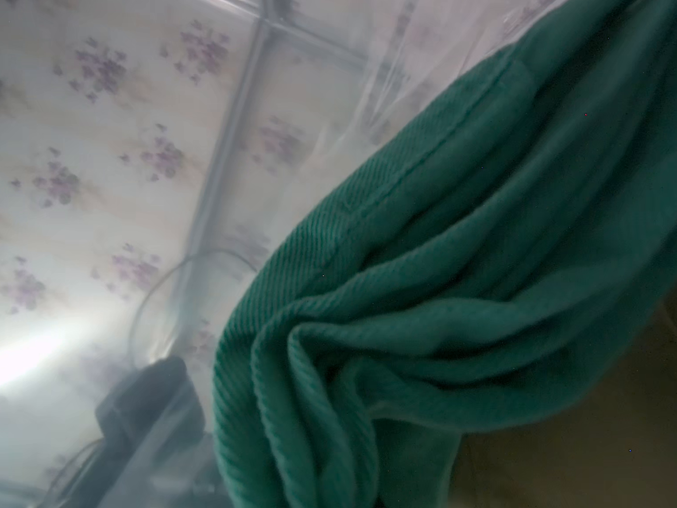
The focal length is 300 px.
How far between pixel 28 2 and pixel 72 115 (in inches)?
8.02

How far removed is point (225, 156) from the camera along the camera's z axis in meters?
0.576

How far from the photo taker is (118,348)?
59.5 centimetres

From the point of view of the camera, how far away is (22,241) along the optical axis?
21.27 inches

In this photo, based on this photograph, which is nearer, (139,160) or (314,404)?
(314,404)

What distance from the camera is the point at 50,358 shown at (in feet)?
1.871

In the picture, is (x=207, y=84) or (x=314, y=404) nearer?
(x=314, y=404)

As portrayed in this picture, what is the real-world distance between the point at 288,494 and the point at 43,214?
2.526 ft

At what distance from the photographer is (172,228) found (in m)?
0.594

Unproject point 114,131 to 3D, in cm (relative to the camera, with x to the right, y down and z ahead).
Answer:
(-45.4, -23.1, 55.6)

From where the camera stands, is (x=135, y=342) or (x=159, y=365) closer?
(x=159, y=365)

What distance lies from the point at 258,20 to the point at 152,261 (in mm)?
501

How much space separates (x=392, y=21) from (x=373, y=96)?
5.25 inches

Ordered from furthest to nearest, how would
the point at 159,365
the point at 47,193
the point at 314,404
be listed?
the point at 47,193 > the point at 159,365 > the point at 314,404

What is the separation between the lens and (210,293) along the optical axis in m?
0.621

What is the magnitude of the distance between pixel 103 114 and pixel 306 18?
441 millimetres

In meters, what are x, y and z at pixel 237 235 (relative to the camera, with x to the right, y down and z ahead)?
(-0.219, -0.037, 0.621)

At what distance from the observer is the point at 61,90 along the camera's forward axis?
53.0 centimetres

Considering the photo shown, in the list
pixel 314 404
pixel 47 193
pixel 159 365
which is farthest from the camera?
pixel 47 193

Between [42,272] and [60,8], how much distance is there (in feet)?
1.587

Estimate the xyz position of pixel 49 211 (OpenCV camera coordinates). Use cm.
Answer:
(-58.6, -8.0, 54.5)

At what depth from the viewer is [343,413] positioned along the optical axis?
83mm

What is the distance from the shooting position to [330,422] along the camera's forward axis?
0.257 ft
